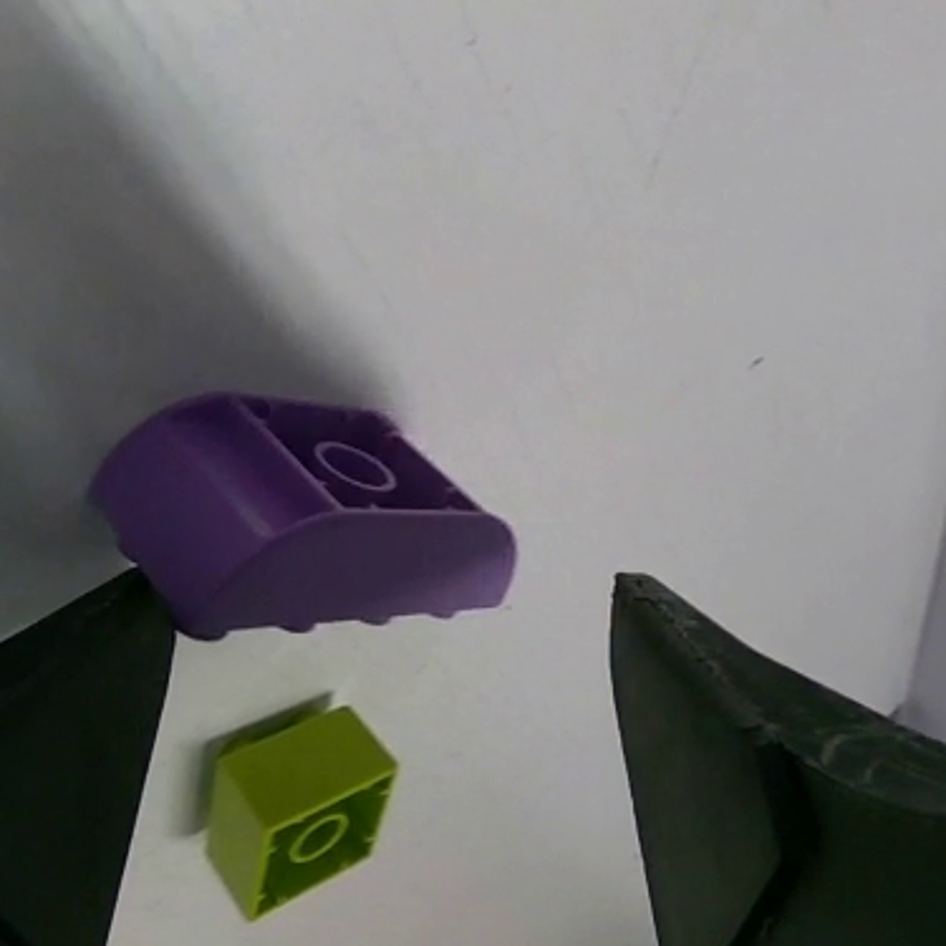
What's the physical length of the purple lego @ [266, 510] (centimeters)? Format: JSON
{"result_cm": 5.2}
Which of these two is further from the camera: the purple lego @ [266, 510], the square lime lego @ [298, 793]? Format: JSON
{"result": "square lime lego"}
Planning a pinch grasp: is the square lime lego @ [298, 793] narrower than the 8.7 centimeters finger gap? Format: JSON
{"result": true}
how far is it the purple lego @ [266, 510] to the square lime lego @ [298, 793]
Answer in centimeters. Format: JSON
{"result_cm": 9.0}
